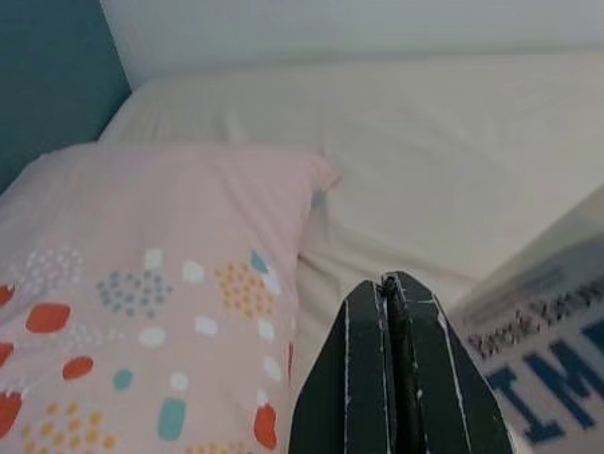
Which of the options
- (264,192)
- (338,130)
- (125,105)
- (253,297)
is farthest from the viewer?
(125,105)

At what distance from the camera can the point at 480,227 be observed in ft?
2.097

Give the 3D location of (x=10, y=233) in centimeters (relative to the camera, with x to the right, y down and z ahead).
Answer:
(-26.9, 0.6, 52.8)

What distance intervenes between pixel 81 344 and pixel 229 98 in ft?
1.884

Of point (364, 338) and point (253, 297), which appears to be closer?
point (364, 338)

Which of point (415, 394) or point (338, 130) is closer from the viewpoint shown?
point (415, 394)

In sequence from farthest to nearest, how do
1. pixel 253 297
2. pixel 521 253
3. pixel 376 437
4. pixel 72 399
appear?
pixel 253 297 > pixel 72 399 > pixel 521 253 > pixel 376 437

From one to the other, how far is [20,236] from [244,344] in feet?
0.784

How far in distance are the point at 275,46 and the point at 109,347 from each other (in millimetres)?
681

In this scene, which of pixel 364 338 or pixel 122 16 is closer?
pixel 364 338

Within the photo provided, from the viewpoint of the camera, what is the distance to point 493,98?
0.827 m

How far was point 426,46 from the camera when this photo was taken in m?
0.939

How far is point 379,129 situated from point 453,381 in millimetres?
755

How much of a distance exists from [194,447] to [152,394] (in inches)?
1.88

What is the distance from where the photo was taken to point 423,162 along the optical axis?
29.20 inches

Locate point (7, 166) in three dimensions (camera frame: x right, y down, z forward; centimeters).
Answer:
(-34.8, -7.2, 67.3)

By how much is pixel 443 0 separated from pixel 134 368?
769mm

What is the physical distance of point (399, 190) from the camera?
705 millimetres

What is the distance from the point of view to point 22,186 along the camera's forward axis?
2.015ft

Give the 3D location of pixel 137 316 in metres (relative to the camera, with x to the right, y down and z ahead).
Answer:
(-0.127, 0.069, 0.438)

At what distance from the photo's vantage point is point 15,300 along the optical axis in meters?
0.458

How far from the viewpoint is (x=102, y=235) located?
510 mm

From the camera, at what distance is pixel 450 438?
66 mm
